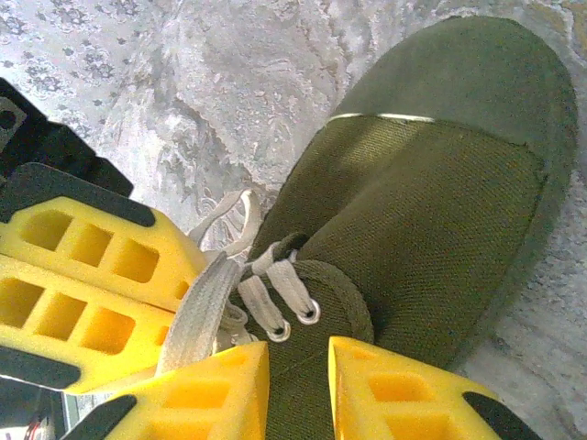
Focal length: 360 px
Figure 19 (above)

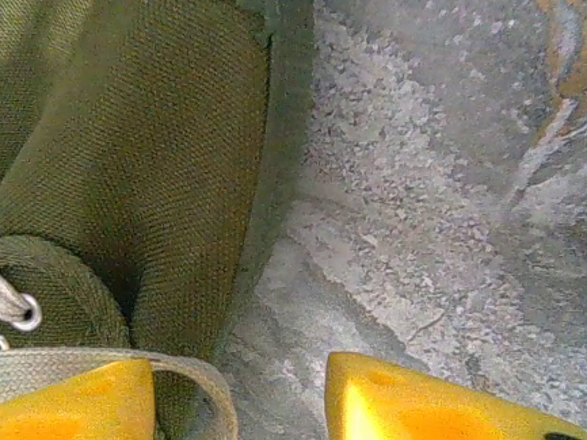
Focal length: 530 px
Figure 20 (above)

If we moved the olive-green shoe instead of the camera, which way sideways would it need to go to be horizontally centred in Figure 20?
Right
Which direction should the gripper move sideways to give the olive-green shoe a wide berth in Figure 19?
Left
